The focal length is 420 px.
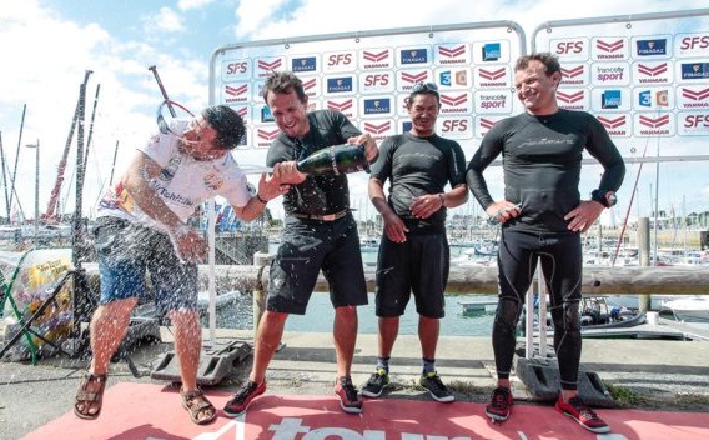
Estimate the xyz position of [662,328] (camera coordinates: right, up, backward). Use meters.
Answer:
(7.21, -2.53, -9.98)

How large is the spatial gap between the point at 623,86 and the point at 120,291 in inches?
153

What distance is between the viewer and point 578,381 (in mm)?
2765

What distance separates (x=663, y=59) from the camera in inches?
133

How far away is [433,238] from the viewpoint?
275 centimetres

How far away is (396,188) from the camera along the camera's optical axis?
9.54 ft

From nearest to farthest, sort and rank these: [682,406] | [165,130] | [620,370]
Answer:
[165,130]
[682,406]
[620,370]

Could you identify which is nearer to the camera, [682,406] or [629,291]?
[682,406]

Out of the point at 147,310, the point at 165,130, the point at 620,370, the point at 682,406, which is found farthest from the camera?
the point at 147,310

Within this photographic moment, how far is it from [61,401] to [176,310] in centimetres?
114

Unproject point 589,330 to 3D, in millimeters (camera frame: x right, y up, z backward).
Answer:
(5528, -2594, -9996)

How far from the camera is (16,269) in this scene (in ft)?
11.3

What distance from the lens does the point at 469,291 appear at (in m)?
3.57

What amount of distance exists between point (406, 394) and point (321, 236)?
120 cm

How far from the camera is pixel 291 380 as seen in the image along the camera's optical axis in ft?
9.93

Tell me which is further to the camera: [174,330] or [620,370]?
[620,370]

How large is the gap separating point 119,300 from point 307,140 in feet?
4.51

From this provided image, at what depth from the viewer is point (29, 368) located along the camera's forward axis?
326 centimetres

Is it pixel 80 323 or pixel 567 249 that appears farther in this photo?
pixel 80 323

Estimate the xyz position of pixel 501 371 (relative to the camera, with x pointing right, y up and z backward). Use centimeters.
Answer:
(89, -92, -258)

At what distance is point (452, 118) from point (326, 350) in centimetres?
230

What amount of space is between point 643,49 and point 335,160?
290 centimetres

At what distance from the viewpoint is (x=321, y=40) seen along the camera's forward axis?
143 inches
